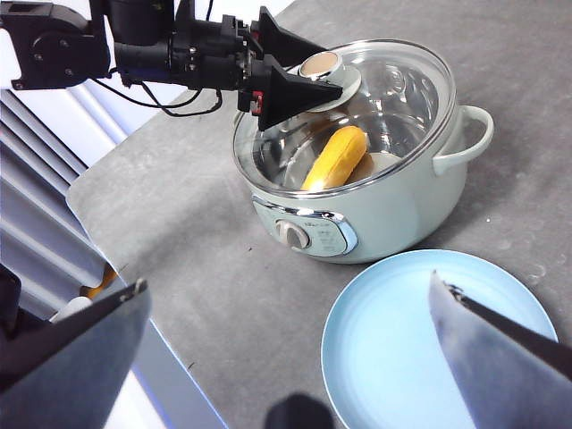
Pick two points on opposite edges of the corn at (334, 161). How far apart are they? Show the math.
True span: about 4.1 cm
Edge pixels: (322, 153), (351, 172)
Span in pixels = sqrt((351 - 322)^2 + (172 - 153)^2) = 35 px
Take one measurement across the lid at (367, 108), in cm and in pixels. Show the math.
True span: about 22.7 cm
Edge pixels: (257, 186), (439, 58)
Span in pixels = sqrt((439 - 257)^2 + (186 - 58)^2) = 223 px
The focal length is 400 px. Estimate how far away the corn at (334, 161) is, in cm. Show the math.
Depth = focal length * true span / span in pixels = 400 * 4.1 / 35 = 46.9 cm
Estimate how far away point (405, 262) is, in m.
0.42
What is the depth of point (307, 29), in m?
0.88
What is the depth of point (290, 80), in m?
0.37
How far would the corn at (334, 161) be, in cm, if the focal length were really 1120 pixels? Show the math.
Depth = focal length * true span / span in pixels = 1120 * 4.1 / 35 = 131.2 cm
